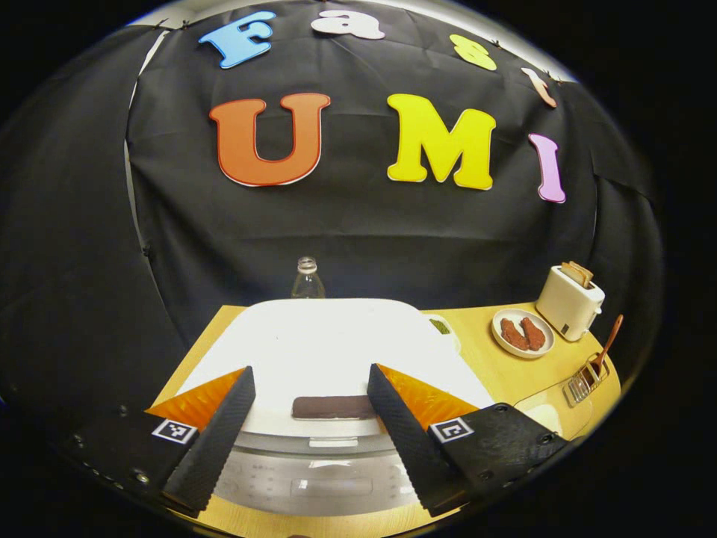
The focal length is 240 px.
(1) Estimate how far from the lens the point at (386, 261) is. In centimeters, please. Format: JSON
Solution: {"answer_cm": 63.2}
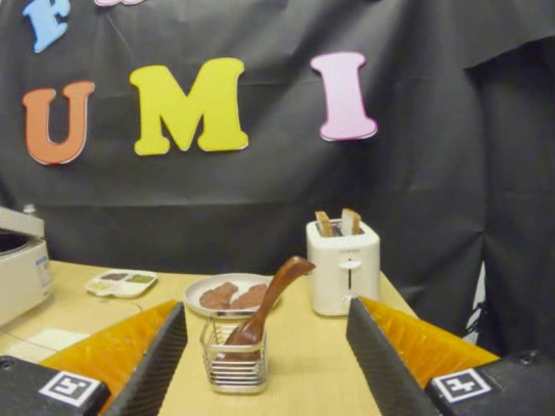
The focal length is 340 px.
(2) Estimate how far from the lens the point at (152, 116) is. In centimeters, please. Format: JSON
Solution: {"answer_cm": 87.7}
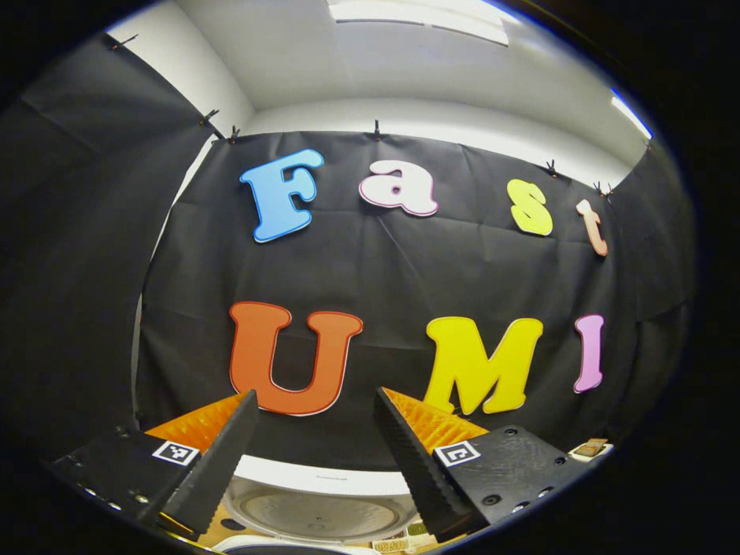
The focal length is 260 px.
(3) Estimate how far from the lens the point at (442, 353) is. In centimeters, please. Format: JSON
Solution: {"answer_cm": 49.8}
